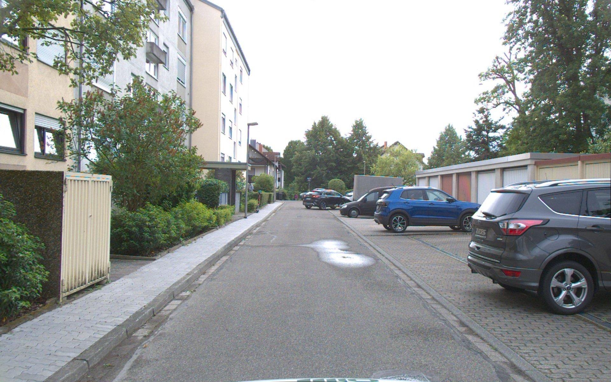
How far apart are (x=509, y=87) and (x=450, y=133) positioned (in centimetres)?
2817

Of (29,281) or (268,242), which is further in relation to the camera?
(268,242)

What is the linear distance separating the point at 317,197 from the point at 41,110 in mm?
25182

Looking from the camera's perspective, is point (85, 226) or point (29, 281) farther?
point (85, 226)

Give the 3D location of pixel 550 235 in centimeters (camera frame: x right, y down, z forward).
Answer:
(314, 59, 671)

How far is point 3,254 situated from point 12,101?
33.7ft

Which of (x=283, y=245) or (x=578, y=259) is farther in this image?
(x=283, y=245)

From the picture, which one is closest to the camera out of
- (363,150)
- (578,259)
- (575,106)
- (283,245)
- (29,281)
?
(29,281)

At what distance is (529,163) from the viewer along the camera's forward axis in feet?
59.2

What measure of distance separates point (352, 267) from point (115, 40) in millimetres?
5869

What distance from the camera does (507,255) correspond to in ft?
22.6

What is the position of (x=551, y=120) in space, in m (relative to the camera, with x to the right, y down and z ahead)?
(16.11, -4.29, 34.39)

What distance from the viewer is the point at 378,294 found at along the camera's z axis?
753 centimetres

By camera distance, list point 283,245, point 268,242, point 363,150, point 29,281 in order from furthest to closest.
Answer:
1. point 363,150
2. point 268,242
3. point 283,245
4. point 29,281

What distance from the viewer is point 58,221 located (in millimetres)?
6224

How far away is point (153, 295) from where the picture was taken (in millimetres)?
7073

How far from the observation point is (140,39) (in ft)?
23.7

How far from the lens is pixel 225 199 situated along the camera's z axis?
24.5 meters

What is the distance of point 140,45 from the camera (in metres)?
7.57

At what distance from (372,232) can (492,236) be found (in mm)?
11253

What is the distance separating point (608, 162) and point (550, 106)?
24.4 m

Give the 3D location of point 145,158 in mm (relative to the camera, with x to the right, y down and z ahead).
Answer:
(-3775, -640, 11734)

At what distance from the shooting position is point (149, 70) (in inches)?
1039
